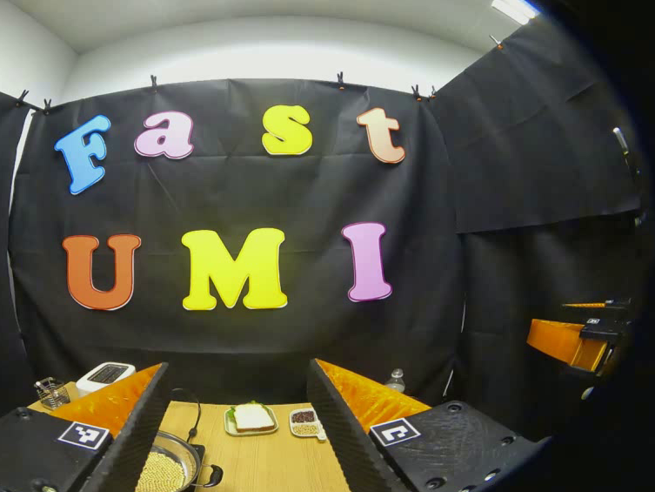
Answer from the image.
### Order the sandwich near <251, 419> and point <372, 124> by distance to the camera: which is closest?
the sandwich near <251, 419>

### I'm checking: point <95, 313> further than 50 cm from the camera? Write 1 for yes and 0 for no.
1

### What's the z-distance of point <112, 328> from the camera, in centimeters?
67.8 cm

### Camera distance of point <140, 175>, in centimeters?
77.3 cm

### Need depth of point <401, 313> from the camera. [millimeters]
953 mm

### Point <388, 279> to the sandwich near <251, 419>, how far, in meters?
0.673 m

